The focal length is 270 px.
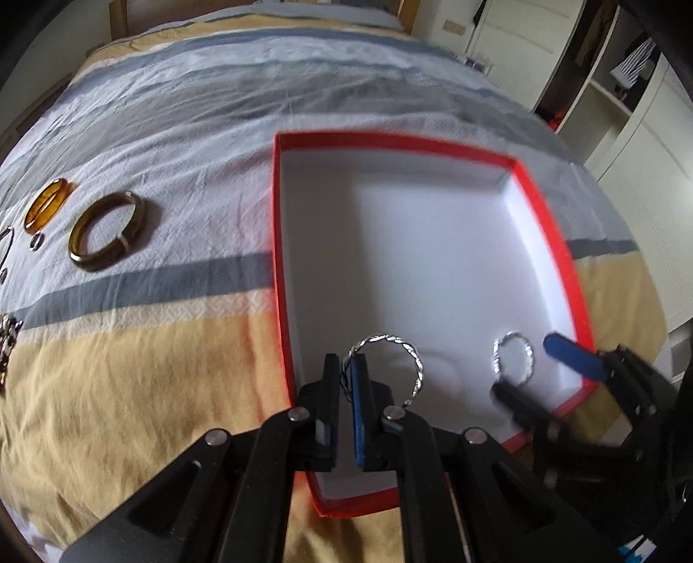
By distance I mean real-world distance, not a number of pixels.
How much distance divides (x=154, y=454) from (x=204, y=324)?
7.7 centimetres

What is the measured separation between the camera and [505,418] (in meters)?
0.132

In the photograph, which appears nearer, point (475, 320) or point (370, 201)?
point (475, 320)

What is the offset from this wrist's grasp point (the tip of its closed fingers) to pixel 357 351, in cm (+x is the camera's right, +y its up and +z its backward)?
(0.8, 0.4, -0.4)

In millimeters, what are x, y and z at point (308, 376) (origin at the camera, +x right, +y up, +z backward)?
(-17, -42, -127)

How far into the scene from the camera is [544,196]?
0.235m

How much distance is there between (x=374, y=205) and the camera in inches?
6.93

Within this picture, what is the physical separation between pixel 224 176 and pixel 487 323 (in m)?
0.215

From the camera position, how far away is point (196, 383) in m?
0.111

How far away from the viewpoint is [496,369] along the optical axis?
14.5 cm

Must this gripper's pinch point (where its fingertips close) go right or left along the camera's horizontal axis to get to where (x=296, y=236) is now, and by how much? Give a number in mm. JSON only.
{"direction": "left", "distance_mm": 27}

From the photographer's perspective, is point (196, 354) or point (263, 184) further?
point (263, 184)

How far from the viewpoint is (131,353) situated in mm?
107

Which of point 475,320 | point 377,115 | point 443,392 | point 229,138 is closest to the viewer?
point 443,392

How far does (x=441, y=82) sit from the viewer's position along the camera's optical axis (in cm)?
37.9

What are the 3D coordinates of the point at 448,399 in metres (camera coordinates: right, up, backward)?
(0.060, -0.061, -0.134)

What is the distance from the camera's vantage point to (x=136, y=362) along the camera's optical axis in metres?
0.106

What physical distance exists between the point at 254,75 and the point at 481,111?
37.2 cm

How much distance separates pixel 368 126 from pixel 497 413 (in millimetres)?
264

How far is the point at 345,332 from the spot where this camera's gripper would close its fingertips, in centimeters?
1.6

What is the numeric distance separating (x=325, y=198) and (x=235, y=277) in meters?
0.079

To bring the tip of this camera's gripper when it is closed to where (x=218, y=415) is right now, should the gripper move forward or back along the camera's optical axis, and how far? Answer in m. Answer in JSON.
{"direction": "back", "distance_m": 0.023}

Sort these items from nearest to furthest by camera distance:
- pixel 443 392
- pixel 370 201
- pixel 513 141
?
1. pixel 443 392
2. pixel 370 201
3. pixel 513 141

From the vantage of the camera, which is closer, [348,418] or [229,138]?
[348,418]

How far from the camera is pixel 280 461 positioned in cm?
5.6

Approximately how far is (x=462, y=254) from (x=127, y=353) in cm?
22.1

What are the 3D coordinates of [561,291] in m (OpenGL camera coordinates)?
(0.173, 0.000, -0.157)
